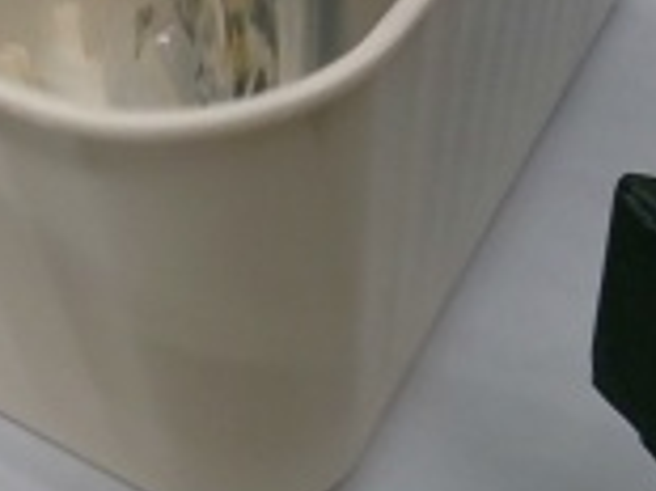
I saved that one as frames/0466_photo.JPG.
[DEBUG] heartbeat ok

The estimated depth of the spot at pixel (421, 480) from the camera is 0.166 m.
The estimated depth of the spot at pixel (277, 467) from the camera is 0.144 m.
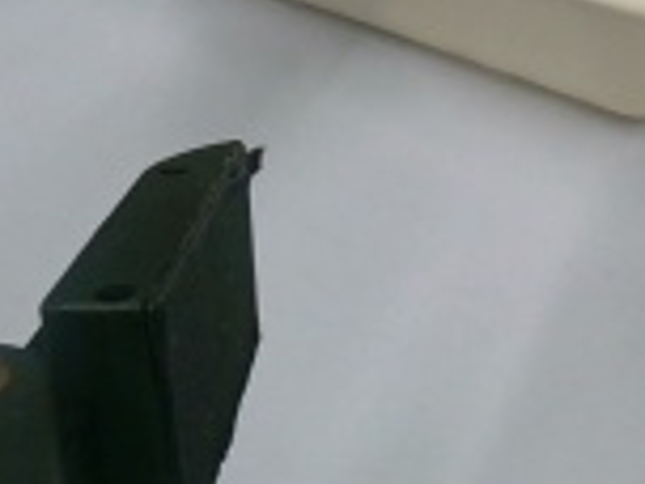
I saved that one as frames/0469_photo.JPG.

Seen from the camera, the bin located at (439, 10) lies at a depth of 0.319 m.
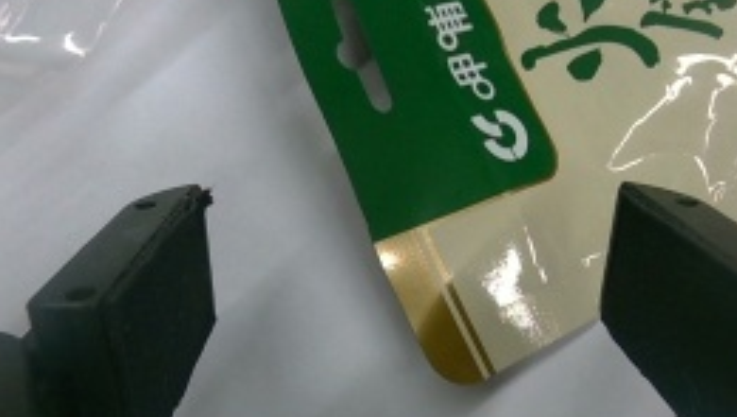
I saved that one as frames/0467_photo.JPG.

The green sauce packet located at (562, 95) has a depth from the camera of 0.137 m.
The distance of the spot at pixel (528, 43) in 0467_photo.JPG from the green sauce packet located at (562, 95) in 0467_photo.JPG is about 0.014 m.
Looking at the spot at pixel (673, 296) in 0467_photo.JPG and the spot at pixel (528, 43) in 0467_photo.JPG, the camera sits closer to the spot at pixel (673, 296) in 0467_photo.JPG.
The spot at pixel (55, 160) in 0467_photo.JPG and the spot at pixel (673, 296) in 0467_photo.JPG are 0.111 m apart.
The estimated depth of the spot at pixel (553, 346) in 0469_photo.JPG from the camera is 0.259 m.
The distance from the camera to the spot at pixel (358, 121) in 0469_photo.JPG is 0.321 m.
